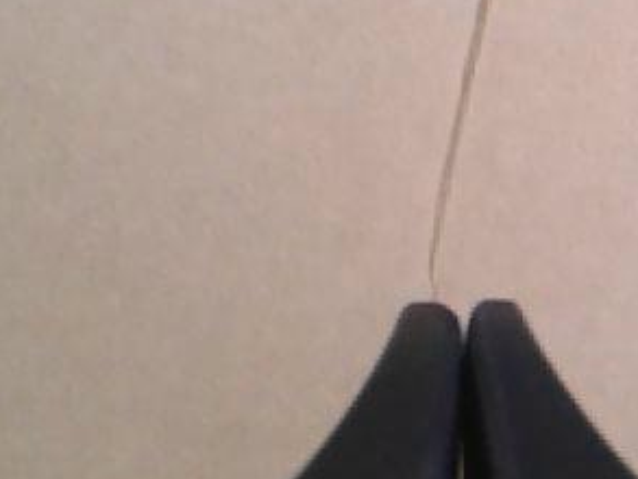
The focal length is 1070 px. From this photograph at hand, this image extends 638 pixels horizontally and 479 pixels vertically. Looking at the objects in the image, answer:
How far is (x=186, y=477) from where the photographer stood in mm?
314

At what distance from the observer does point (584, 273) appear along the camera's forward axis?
310 mm

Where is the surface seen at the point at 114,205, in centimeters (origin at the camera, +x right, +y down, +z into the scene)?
(-5.6, -1.0, 30.7)

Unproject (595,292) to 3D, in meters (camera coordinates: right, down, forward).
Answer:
(0.080, 0.016, 0.311)

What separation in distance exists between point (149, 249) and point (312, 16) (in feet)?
0.260

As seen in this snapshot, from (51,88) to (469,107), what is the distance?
116 mm

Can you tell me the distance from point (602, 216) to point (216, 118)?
0.114 meters

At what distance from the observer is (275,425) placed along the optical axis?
313mm

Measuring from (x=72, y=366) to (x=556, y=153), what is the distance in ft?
0.480

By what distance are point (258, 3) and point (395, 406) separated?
0.734 ft

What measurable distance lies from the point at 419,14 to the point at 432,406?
0.222 metres

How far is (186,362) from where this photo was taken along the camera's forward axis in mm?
311

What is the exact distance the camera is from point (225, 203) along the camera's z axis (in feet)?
1.011

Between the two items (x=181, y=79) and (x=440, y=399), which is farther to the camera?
(x=181, y=79)

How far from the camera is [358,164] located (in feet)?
1.009

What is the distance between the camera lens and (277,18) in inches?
11.96

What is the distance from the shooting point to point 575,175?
30.7 centimetres

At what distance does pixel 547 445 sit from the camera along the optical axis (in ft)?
0.293

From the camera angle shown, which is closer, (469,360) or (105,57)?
(469,360)

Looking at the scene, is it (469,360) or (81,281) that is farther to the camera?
(81,281)

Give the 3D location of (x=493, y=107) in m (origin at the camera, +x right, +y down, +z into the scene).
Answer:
(0.050, -0.038, 0.305)
